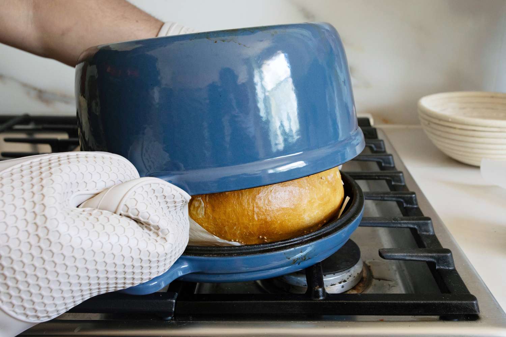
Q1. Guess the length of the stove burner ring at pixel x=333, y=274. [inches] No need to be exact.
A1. 4

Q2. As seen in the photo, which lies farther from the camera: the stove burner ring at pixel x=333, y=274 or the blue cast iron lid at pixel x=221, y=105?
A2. stove burner ring

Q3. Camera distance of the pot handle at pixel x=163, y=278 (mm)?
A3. 589

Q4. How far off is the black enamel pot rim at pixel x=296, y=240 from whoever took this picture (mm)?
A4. 609

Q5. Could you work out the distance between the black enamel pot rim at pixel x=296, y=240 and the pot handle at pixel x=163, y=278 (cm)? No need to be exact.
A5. 12

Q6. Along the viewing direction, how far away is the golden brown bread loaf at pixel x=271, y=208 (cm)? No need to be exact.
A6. 62

